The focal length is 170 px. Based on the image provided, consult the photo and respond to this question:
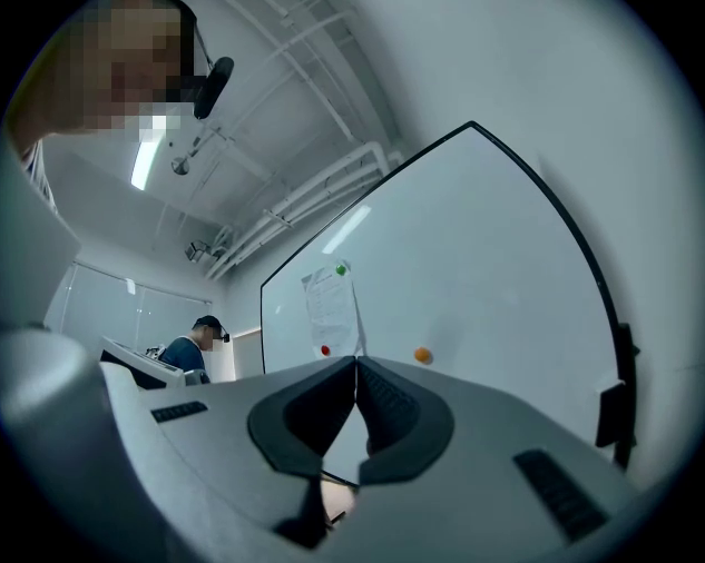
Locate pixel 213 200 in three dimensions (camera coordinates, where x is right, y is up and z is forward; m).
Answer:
(-2.316, 1.328, 2.162)

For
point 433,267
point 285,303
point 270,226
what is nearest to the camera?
point 433,267

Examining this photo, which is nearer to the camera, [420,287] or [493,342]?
[493,342]

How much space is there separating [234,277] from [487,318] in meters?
3.631

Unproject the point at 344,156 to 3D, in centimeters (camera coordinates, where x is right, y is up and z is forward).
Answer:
(-7.5, 116.9, 135.0)

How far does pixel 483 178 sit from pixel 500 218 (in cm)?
10.4

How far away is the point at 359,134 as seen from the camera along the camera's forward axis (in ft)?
5.204

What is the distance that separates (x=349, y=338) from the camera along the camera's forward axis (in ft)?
1.432

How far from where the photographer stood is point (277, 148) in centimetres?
173.8

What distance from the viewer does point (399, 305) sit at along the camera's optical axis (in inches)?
14.33

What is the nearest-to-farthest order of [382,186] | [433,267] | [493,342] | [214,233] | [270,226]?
[493,342]
[433,267]
[382,186]
[270,226]
[214,233]

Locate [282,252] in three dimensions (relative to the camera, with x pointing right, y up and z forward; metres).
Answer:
(-0.960, 0.401, 2.186)

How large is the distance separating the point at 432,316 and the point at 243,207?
125.23 inches

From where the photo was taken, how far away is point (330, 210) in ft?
6.160

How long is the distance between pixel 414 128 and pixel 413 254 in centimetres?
155.6

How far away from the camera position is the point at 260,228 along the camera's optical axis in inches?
75.00

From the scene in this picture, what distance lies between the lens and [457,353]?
0.876ft

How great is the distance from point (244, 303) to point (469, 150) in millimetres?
3063

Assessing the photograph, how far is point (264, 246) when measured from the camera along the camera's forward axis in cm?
246.9

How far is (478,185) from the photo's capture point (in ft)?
0.910

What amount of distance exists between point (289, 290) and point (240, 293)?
2555 mm

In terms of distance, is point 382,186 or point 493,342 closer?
point 493,342

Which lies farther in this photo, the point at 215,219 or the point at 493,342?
the point at 215,219
